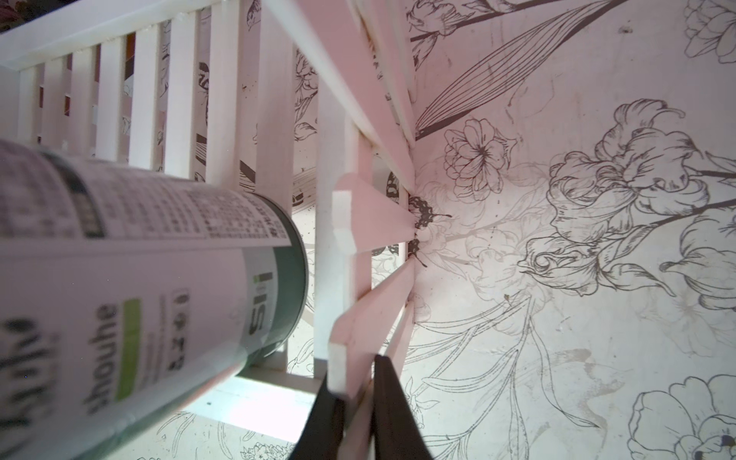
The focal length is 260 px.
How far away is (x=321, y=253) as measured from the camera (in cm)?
10.9

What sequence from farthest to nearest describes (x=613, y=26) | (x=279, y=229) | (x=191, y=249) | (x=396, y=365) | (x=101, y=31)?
(x=613, y=26)
(x=101, y=31)
(x=396, y=365)
(x=279, y=229)
(x=191, y=249)

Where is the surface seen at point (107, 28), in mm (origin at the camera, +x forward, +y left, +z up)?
(164, 162, 117)

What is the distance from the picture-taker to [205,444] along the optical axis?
0.293 m

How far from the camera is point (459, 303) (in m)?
0.217

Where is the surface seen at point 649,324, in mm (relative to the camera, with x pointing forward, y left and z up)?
(179, -199, -63)

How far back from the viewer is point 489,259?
0.693ft

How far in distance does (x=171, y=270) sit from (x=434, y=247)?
197 mm

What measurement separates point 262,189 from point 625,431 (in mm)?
282

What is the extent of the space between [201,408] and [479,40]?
0.301 m

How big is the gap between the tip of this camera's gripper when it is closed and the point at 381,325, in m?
0.017

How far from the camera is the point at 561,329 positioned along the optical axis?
0.638ft

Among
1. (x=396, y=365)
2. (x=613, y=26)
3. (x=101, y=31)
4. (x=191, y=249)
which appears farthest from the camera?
(x=613, y=26)

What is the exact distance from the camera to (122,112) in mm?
168

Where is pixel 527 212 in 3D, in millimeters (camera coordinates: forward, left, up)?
(204, -131, 10)

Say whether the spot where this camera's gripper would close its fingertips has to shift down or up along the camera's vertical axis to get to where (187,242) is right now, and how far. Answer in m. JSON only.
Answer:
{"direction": "up", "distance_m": 0.047}

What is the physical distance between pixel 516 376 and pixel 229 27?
0.290 metres

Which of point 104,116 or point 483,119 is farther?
point 483,119

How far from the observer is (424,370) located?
0.732ft

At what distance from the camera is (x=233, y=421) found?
11.2cm

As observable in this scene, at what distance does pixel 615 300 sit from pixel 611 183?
0.079 metres

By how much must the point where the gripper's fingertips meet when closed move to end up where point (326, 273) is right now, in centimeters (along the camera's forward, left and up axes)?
(1.3, 1.5, 3.2)

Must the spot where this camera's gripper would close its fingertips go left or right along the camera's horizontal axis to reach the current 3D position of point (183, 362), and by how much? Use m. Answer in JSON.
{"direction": "left", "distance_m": 0.045}

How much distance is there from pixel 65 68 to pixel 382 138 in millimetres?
248

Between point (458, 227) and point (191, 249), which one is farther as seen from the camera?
point (458, 227)

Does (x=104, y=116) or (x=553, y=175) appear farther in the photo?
(x=553, y=175)

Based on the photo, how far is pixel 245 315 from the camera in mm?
82
